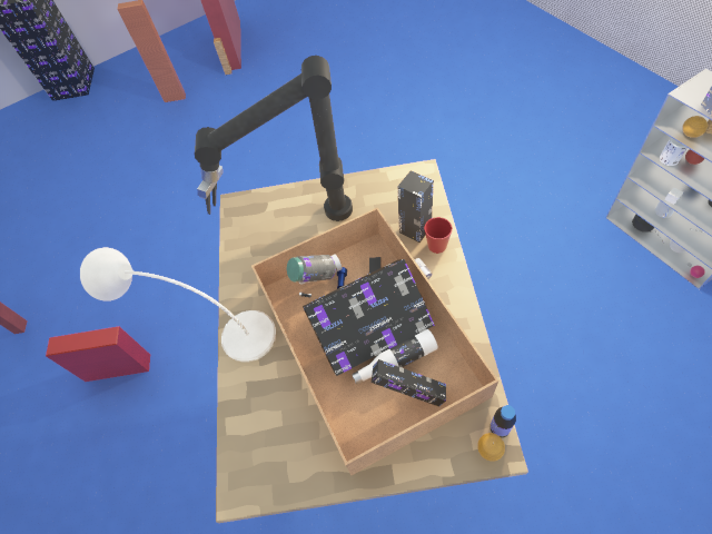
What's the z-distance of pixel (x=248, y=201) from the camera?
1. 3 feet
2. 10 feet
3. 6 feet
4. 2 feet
3.

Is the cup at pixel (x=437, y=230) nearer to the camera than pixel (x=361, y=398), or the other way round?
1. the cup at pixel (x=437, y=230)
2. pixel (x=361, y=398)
2.

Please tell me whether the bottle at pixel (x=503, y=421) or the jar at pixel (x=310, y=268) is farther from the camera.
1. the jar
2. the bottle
1.

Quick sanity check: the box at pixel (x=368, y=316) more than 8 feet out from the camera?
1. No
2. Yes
1.

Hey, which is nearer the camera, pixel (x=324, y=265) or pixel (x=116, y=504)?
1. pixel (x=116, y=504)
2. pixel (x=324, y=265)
2.

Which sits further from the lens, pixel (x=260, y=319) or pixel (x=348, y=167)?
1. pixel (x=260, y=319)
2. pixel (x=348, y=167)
2.

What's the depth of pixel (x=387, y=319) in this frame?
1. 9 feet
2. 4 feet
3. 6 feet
2.

